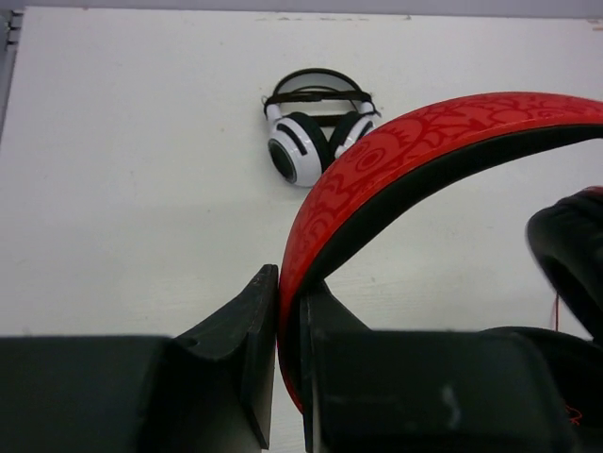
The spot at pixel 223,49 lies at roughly 60 centimeters from the camera.
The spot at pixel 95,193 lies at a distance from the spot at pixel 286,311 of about 48 centimeters.
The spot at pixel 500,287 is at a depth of 52 centimeters.
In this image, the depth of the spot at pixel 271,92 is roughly 59 centimeters.
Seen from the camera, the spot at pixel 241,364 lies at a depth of 6 centimeters.
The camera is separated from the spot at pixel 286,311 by 11 centimeters.
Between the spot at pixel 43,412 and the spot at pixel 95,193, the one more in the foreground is the spot at pixel 43,412.
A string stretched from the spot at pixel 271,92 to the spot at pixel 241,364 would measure 58 centimeters.
